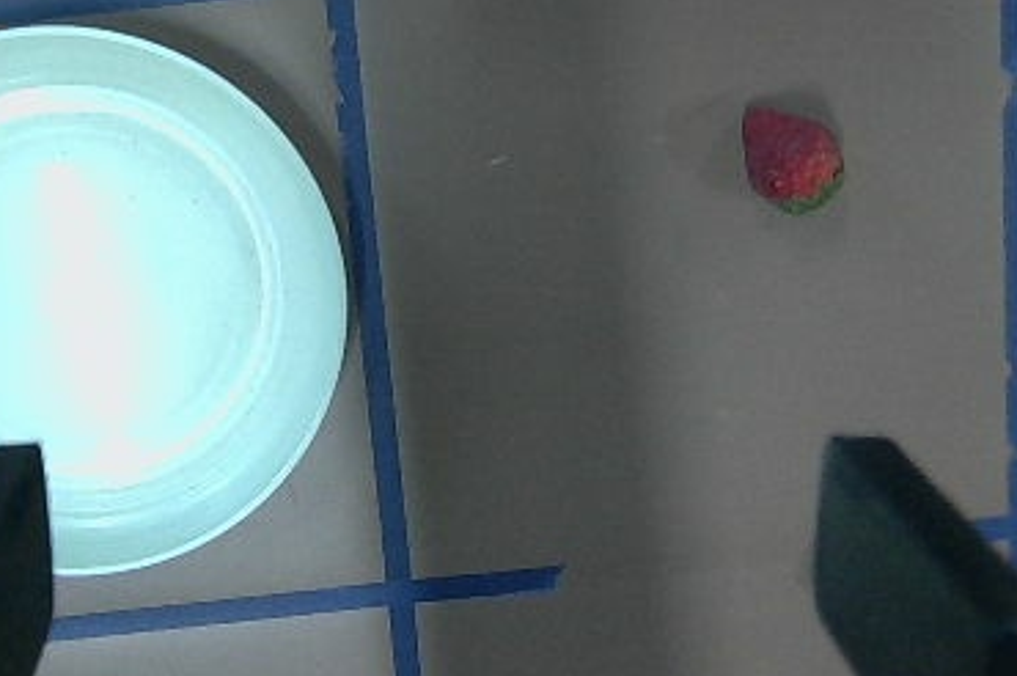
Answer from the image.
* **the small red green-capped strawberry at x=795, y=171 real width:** 3 cm
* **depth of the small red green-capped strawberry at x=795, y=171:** 44 cm
